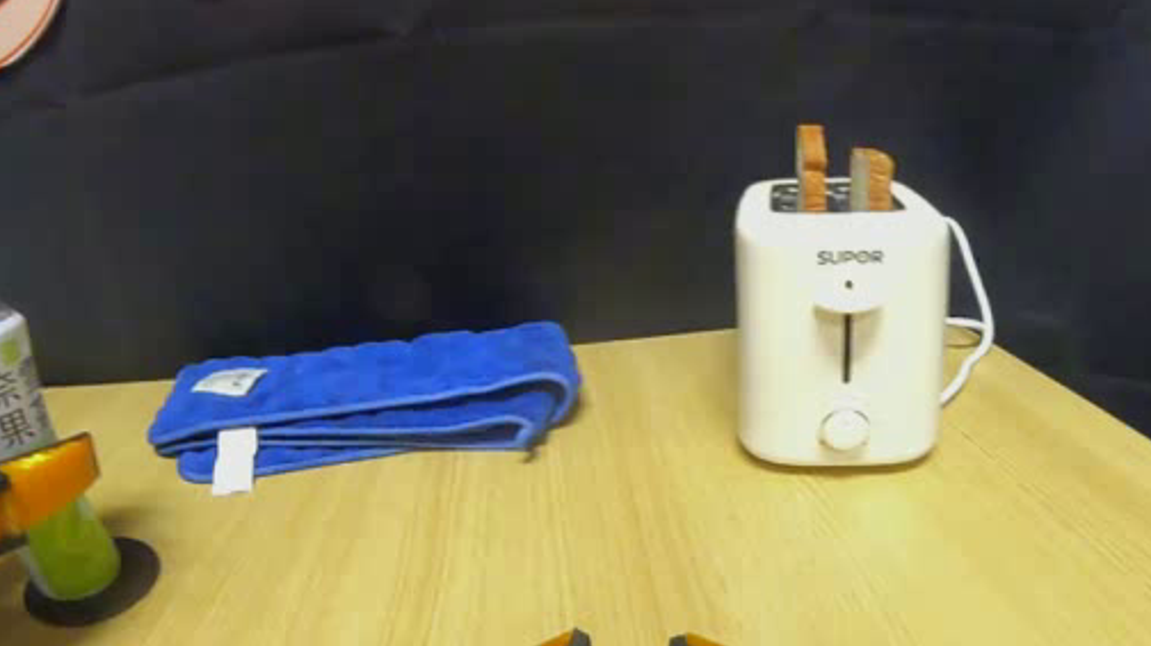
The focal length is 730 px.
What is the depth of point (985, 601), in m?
0.288
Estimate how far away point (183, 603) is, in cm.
32.9
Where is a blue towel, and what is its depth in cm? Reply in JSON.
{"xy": [467, 389], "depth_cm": 54.6}
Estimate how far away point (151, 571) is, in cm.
35.3
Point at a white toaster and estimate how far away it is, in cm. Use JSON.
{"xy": [843, 275], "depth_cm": 39.4}
